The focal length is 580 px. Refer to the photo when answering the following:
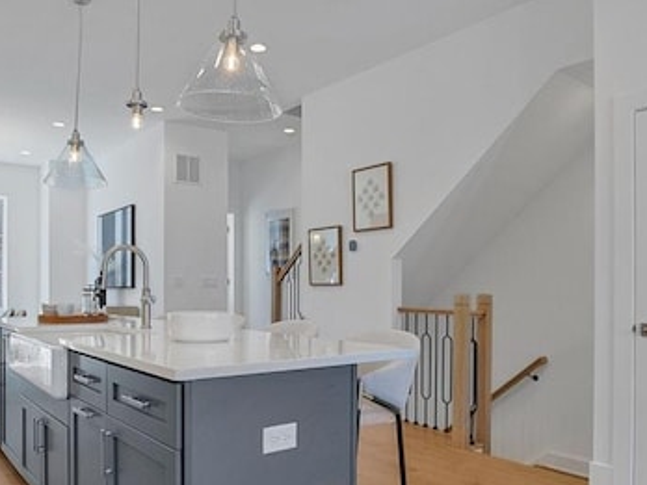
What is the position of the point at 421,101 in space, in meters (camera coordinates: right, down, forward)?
(0.76, -1.11, 4.82)

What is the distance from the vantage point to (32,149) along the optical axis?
803 centimetres

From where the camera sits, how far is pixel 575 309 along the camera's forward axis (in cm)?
527

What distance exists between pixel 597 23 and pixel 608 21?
6 cm

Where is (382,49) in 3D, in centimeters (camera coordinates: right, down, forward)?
(45, -153, 487)

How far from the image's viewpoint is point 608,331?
10.6 ft

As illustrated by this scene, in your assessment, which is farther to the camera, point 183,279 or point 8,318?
point 183,279

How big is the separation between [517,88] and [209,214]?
393 centimetres

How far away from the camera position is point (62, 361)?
7.44 ft

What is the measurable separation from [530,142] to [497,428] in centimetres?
278

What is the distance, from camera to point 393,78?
5.08 metres

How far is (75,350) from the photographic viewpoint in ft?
7.10

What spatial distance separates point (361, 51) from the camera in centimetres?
489

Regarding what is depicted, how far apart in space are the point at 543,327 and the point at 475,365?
124 cm

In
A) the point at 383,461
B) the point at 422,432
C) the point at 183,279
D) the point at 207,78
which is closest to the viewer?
the point at 207,78

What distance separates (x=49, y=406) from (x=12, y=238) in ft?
24.0

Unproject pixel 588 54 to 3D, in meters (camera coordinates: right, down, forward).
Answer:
(1.63, -1.15, 3.84)

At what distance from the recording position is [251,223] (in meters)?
8.95

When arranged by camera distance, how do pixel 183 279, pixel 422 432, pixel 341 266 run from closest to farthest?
pixel 422 432
pixel 341 266
pixel 183 279

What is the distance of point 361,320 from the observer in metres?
5.18

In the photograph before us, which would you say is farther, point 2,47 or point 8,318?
point 2,47

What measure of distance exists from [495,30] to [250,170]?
531 centimetres

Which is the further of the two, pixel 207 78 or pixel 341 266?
pixel 341 266
